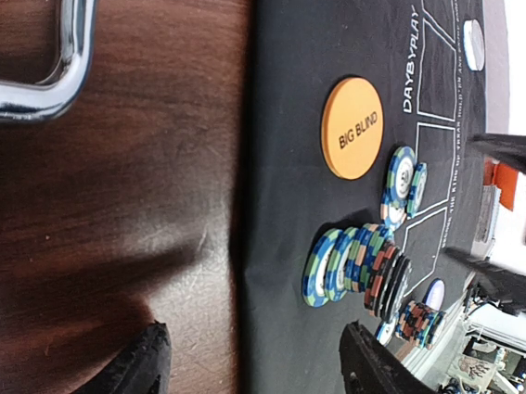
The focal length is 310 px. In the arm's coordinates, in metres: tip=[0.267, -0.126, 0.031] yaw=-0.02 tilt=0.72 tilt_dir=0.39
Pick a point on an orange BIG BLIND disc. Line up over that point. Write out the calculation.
Orange BIG BLIND disc: at (351, 129)
Going straight down, the gripper lands at: (214, 307)
Error right in the picture: about 0.070 m
Error up in the picture: about 0.066 m
Picture right, in the arm's axes = (cos(yaw), sin(yaw)) = (cos(-0.02), sin(-0.02)) = (1.000, -0.020)
Picture up, in the arm's axes = (-sin(yaw), cos(yaw)) = (0.020, 1.000)
Move = error right * picture right + error up * picture up = 0.070 * (1.000, -0.020) + 0.066 * (0.020, 1.000) = (0.071, 0.065) m
Goal = tip + move = (0.267, -0.126) + (0.071, 0.065) = (0.338, -0.061) m
Distance to move = sqrt(0.071^2 + 0.065^2) = 0.096 m
Already lined up (within 0.02 m)? 0.096 >= 0.02, so no
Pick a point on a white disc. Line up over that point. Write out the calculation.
White disc: at (474, 45)
Going straight down, the gripper lands at: (214, 307)
Error right in the picture: about 0.323 m
Error up in the picture: about 0.167 m
Picture right, in the arm's axes = (cos(yaw), sin(yaw)) = (cos(-0.02), sin(-0.02)) = (1.000, -0.020)
Picture up, in the arm's axes = (-sin(yaw), cos(yaw)) = (0.020, 1.000)
Move = error right * picture right + error up * picture up = 0.323 * (1.000, -0.020) + 0.167 * (0.020, 1.000) = (0.326, 0.161) m
Goal = tip + move = (0.267, -0.126) + (0.326, 0.161) = (0.593, 0.035) m
Distance to move = sqrt(0.326^2 + 0.161^2) = 0.364 m
Already lined up (within 0.02 m)? 0.364 >= 0.02, so no
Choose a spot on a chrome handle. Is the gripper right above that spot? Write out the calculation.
Chrome handle: at (74, 65)
Going straight down, the gripper lands at: (214, 307)
Error right in the picture: about -0.044 m
Error up in the picture: about 0.084 m
Picture right, in the arm's axes = (cos(yaw), sin(yaw)) = (cos(-0.02), sin(-0.02)) = (1.000, -0.020)
Picture up, in the arm's axes = (-sin(yaw), cos(yaw)) = (0.020, 1.000)
Move = error right * picture right + error up * picture up = -0.044 * (1.000, -0.020) + 0.084 * (0.020, 1.000) = (-0.042, 0.085) m
Goal = tip + move = (0.267, -0.126) + (-0.042, 0.085) = (0.225, -0.041) m
Distance to move = sqrt((-0.042)^2 + 0.085^2) = 0.095 m
Lined up (within 0.02 m)? 0.095 >= 0.02, so no
